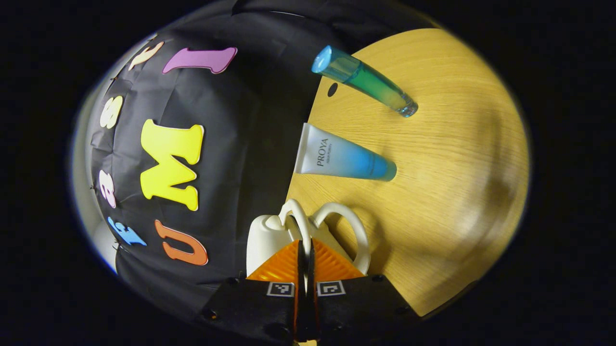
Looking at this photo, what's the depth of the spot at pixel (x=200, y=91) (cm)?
34.2 centimetres.
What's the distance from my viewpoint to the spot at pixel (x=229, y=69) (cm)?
35.4 centimetres.
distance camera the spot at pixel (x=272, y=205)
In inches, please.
21.5 inches.
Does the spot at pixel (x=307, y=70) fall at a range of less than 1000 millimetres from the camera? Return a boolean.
True
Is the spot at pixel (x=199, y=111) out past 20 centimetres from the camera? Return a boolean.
True
